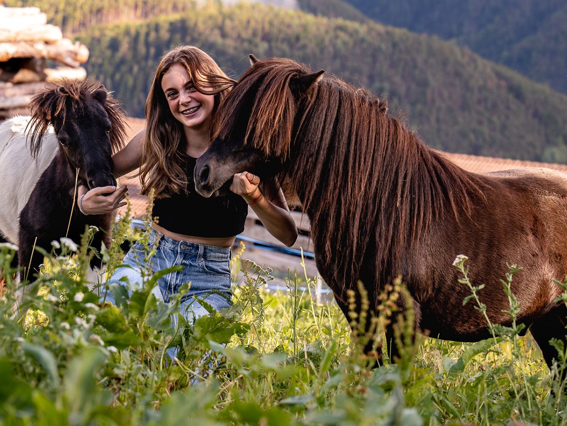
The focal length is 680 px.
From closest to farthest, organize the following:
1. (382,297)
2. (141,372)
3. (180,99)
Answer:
(382,297)
(141,372)
(180,99)

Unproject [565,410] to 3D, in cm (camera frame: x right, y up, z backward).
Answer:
(90, -63, -217)

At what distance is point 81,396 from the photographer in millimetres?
1189

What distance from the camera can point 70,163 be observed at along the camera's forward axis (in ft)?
12.8

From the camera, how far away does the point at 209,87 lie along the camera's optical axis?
326cm

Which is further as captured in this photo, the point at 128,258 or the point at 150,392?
the point at 128,258

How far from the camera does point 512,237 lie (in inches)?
112

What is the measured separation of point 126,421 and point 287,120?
1574mm

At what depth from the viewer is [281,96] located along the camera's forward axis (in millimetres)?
2608

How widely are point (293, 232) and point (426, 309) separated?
83cm

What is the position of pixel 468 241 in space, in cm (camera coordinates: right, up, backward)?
(76, -12, -280)

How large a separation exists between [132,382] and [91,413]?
672mm

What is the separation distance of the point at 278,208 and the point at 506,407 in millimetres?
1324

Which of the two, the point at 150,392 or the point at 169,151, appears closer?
the point at 150,392

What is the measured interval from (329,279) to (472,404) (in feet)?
2.43

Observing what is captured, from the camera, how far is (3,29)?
418 inches

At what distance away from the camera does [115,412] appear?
1297 millimetres

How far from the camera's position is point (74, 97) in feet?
12.7

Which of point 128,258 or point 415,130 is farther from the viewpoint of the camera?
point 128,258

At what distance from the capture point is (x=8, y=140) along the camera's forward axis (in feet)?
17.6

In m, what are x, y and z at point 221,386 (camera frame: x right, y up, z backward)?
(-0.22, -0.60, -2.36)

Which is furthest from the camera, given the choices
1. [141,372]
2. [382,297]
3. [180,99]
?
[180,99]

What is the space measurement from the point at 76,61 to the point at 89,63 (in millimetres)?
71248
